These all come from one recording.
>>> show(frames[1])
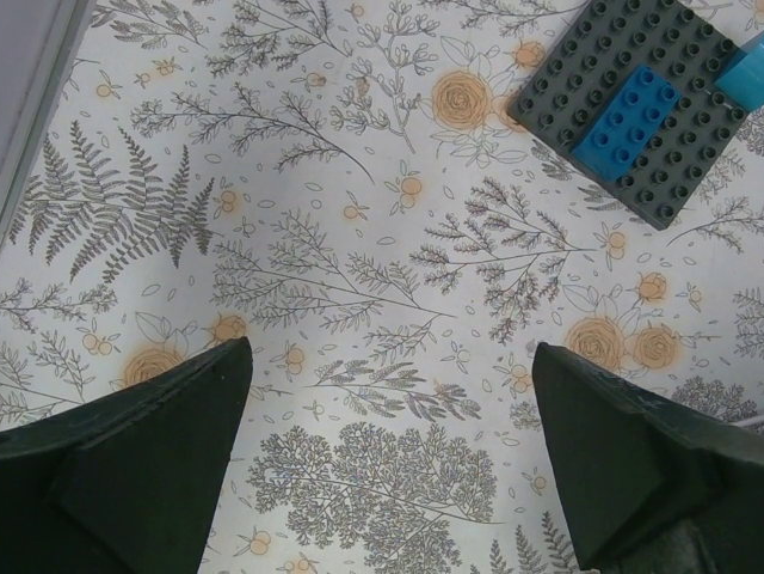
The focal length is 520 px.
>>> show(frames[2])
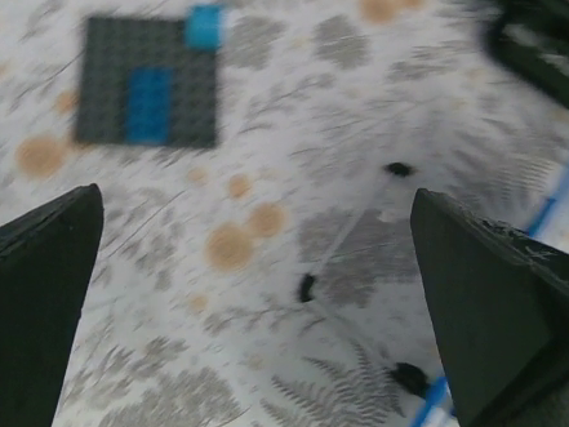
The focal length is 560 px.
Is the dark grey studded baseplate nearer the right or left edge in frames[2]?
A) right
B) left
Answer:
B
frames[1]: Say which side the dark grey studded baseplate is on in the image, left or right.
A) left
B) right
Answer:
B
